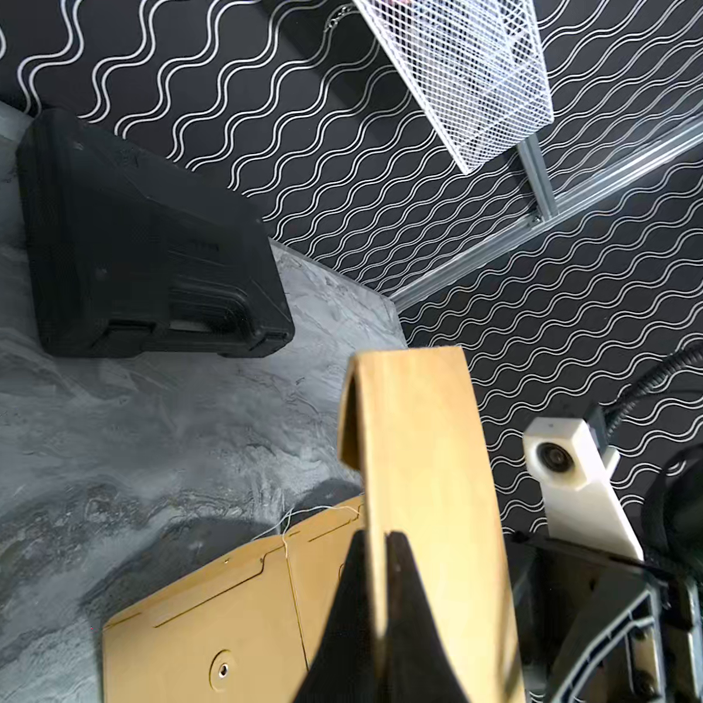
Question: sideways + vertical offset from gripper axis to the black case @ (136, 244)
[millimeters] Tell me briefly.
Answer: The move is 204 mm left and 2 mm up.

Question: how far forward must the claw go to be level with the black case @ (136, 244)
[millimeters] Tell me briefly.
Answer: 259 mm forward.

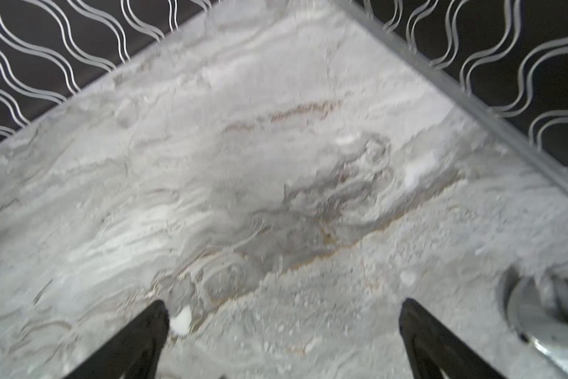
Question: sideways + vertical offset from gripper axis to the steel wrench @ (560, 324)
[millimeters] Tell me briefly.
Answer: The move is 168 mm right and 50 mm down.

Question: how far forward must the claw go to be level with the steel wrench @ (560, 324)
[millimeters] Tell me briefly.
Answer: 31 mm forward.

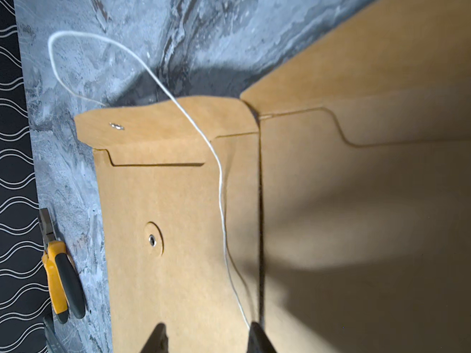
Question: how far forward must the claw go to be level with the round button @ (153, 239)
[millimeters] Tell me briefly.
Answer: 81 mm forward.

